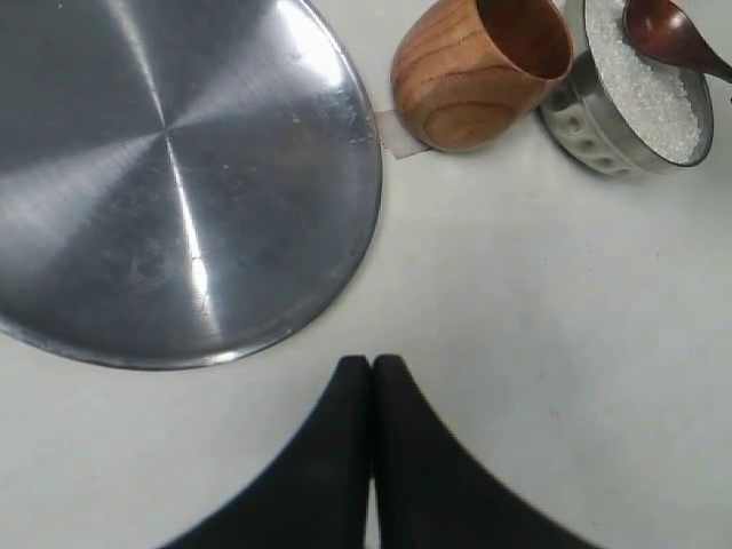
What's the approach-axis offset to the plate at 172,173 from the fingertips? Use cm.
Approximately 12.8 cm.
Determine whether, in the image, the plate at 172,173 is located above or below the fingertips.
The plate at 172,173 appears above the fingertips in the image.
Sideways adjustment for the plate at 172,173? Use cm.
Close to 8.1 cm left.
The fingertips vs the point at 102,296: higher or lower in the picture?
In the picture, the fingertips appear lower than the point at 102,296.
